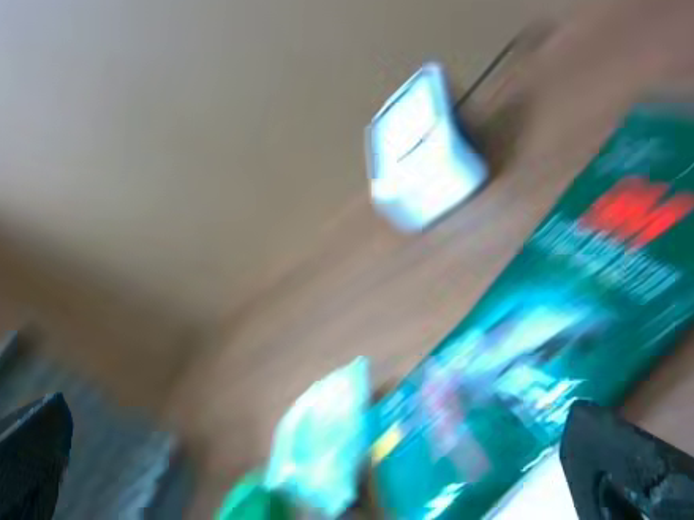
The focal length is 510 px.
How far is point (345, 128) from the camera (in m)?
0.681
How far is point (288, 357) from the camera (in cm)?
62.2
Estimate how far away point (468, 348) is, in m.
0.329
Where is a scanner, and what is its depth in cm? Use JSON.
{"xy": [424, 150], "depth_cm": 46.5}
